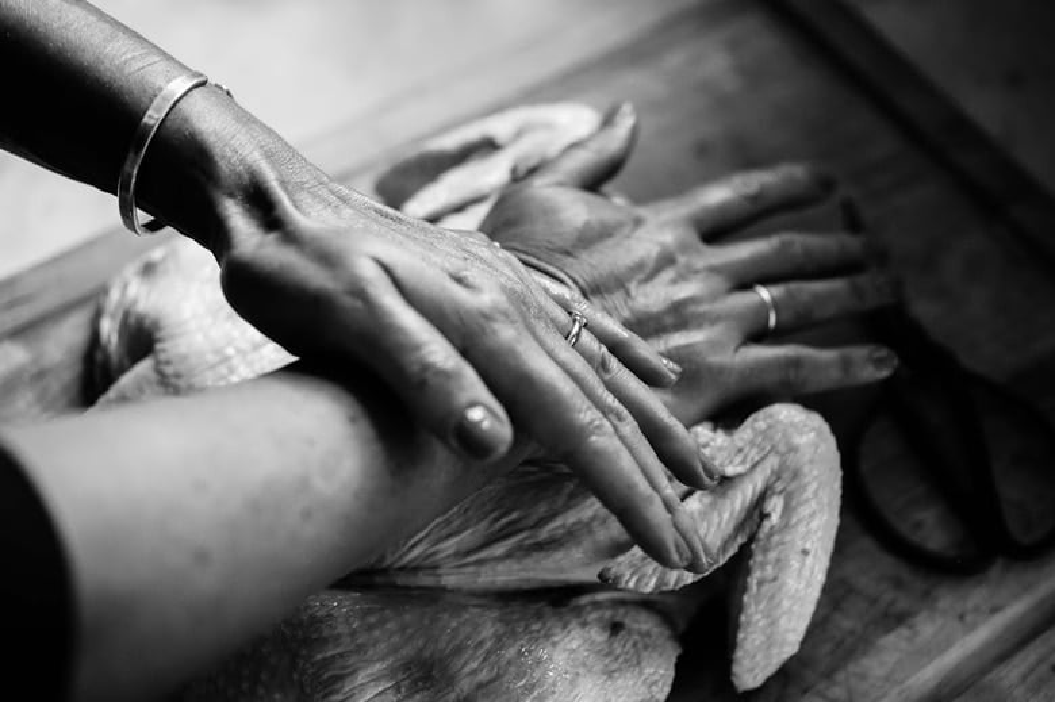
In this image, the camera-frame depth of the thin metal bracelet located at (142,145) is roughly 642 millimeters.
